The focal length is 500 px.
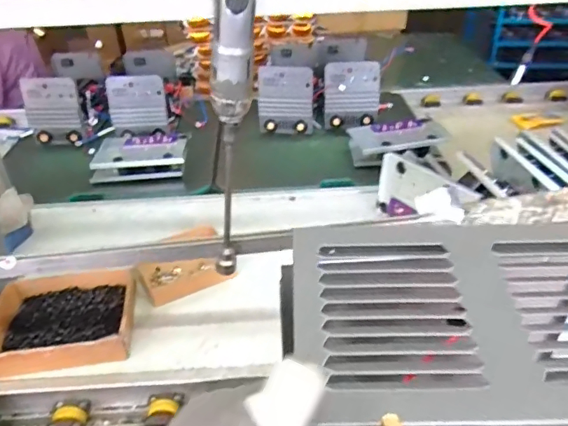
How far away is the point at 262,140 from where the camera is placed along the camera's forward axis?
4.912 feet

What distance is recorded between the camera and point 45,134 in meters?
1.47

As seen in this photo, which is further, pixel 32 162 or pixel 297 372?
pixel 32 162

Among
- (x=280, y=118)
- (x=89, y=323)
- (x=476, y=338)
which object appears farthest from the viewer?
(x=280, y=118)

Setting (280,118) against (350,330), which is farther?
(280,118)

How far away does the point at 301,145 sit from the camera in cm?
148.5

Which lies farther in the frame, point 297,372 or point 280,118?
point 280,118

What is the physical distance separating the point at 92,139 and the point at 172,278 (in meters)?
0.68

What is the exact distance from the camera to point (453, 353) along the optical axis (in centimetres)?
24.2

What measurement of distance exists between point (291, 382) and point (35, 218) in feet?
3.77

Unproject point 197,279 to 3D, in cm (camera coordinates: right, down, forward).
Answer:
(-17.0, 13.2, 99.1)

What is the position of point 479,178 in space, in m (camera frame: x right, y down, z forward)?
(0.418, -0.074, 1.075)

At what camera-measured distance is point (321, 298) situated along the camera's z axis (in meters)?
0.26

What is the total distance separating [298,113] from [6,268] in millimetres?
963

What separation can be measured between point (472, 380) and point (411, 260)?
0.07 metres

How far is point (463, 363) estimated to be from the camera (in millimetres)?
237

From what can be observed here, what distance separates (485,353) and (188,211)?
3.511 feet

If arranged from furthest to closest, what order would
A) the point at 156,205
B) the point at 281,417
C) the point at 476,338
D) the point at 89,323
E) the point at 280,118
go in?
1. the point at 280,118
2. the point at 156,205
3. the point at 89,323
4. the point at 476,338
5. the point at 281,417

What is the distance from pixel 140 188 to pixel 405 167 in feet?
2.25

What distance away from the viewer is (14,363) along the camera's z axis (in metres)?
0.79

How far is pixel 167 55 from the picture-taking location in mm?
1552

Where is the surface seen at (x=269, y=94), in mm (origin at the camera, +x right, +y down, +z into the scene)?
(-40, -337, 1426)

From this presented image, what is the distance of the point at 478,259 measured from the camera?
279 mm
